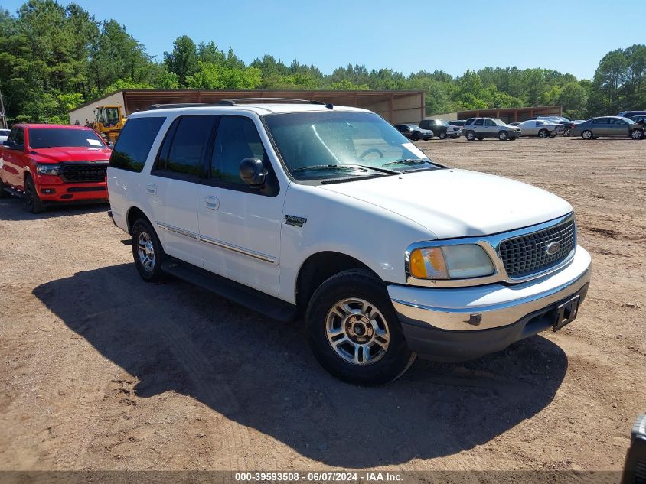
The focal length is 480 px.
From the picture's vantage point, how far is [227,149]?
450 centimetres

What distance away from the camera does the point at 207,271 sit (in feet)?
16.0

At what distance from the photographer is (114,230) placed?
9.35m

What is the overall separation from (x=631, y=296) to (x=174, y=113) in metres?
5.26

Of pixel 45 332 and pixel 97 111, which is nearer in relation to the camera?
pixel 45 332

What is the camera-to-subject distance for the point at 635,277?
5659 mm

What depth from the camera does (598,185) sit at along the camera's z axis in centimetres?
1254

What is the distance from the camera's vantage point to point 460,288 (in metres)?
2.99

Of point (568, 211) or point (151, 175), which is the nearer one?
point (568, 211)

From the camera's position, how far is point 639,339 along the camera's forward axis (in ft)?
13.5

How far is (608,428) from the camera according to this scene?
3.00 meters

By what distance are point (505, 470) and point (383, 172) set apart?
7.68 ft

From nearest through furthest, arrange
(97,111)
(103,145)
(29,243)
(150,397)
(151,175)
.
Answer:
1. (150,397)
2. (151,175)
3. (29,243)
4. (103,145)
5. (97,111)

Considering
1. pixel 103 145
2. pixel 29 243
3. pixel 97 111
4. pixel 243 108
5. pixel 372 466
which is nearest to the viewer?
pixel 372 466

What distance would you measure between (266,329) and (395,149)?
2124 mm

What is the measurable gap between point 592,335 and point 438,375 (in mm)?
1599

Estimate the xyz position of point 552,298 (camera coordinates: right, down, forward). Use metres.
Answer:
(1.51, 0.37, 3.19)

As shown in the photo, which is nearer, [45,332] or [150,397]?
[150,397]

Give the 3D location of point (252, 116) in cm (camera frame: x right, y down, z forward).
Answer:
(-62, -110, 425)

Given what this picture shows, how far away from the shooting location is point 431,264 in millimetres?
2989

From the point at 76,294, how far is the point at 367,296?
4.14 metres

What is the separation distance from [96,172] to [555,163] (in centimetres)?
1615

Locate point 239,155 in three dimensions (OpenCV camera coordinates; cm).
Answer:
(-75, -78, 435)
